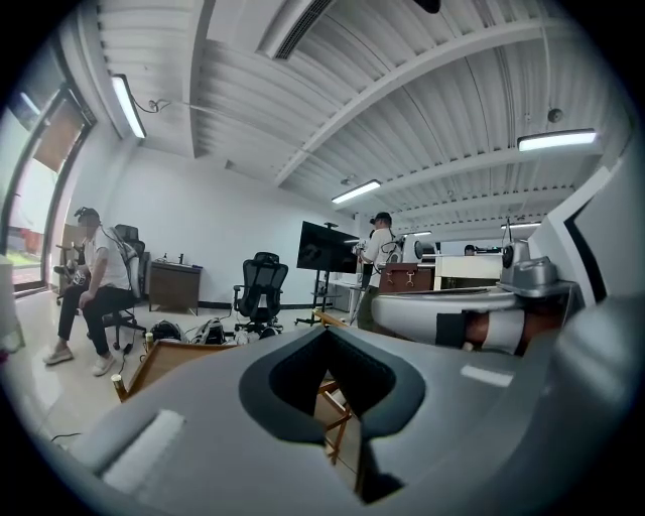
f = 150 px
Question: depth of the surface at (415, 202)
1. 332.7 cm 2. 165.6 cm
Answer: 1

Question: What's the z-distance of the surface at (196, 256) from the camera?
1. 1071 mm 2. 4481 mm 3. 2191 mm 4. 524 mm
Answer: 3

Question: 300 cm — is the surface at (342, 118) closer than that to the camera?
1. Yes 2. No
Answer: 1

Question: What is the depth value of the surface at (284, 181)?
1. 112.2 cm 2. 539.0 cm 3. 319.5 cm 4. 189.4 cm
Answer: 3

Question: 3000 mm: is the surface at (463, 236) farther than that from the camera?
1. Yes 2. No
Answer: 1

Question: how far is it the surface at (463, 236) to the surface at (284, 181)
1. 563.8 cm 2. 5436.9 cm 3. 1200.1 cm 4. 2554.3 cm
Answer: 1

